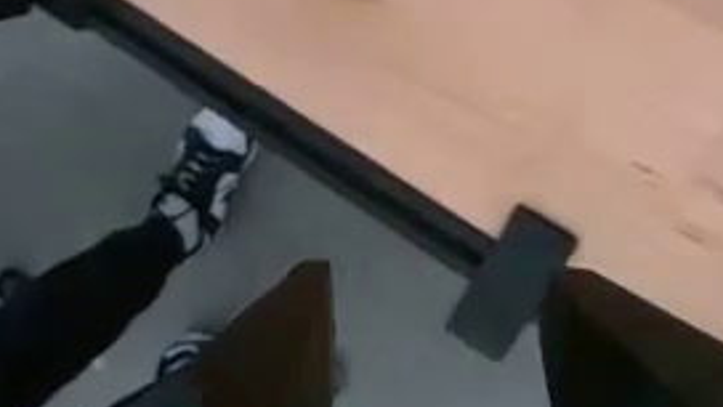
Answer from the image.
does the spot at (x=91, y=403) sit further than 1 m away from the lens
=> yes
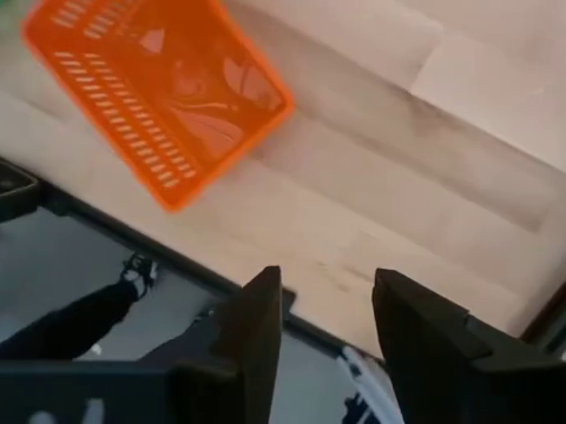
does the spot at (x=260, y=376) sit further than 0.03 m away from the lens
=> yes
